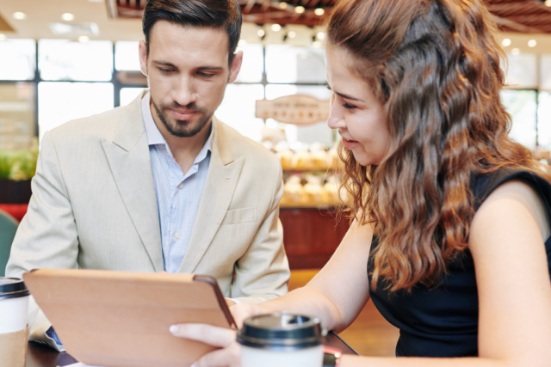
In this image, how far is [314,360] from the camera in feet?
1.85

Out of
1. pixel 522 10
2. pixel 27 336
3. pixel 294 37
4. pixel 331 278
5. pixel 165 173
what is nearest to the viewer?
pixel 27 336

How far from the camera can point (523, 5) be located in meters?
6.85

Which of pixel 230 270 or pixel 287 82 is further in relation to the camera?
pixel 287 82

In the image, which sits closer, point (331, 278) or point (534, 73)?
point (331, 278)

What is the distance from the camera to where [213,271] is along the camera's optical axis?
160 cm

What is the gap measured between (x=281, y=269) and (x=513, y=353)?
39.5 inches

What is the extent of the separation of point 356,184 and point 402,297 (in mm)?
383

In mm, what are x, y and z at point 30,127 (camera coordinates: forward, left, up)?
(9117, 4557, 1041)

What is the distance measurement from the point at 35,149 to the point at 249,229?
14.1 feet

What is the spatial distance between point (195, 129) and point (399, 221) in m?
0.78

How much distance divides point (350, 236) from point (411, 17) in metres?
0.64

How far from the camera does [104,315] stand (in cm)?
76

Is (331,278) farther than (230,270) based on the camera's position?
No

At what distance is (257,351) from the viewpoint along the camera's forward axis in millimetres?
551

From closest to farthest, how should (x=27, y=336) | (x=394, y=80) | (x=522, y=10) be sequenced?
(x=27, y=336) < (x=394, y=80) < (x=522, y=10)

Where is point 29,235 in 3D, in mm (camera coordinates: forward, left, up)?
(1429, 717, -151)

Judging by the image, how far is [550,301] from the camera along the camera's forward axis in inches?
32.5

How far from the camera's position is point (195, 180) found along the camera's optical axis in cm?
169

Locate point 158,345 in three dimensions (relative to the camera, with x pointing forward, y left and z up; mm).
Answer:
(787, 187, -260)

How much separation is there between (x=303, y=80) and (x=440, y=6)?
28.8ft

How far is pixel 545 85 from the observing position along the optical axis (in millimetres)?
10172

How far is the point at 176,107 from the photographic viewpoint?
1511 mm
